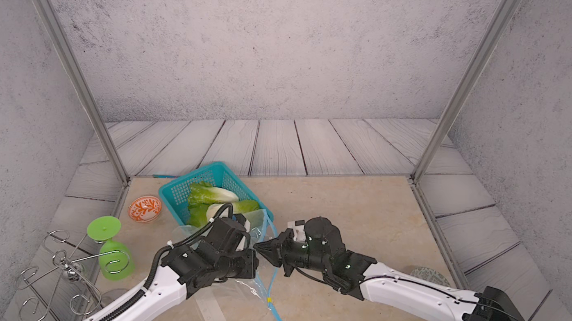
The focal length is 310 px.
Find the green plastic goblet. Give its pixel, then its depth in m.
(116, 262), 0.680 m
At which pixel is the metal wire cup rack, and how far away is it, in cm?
(71, 267), 65.0 cm
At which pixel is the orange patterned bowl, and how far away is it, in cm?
(146, 208), 111.1 cm
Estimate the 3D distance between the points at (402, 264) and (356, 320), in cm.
26.2
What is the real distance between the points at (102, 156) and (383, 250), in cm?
104.1
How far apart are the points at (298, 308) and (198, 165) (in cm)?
66.7
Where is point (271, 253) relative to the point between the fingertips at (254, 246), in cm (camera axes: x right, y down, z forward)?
3.8, 0.6, -6.7
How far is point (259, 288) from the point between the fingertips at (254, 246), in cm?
10.5
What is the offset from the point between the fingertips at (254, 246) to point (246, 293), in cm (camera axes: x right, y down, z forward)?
-1.8, 11.7, 0.2
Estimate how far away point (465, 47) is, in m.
0.897
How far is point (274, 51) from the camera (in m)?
0.908
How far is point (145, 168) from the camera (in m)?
1.248
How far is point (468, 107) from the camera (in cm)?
97.9
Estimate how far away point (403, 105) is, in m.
1.037
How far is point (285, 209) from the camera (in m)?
1.144
